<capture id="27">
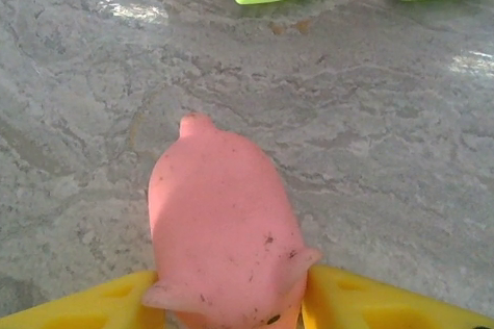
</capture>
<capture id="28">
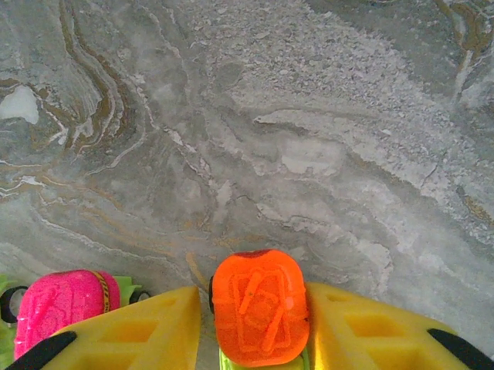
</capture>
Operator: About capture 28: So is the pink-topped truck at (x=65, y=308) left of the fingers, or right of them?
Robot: left
